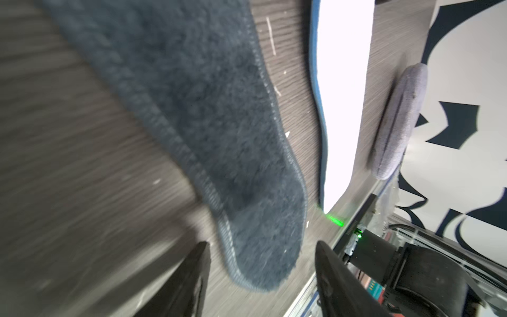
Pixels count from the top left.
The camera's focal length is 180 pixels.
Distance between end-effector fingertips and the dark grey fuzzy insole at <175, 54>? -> 0.093 m.
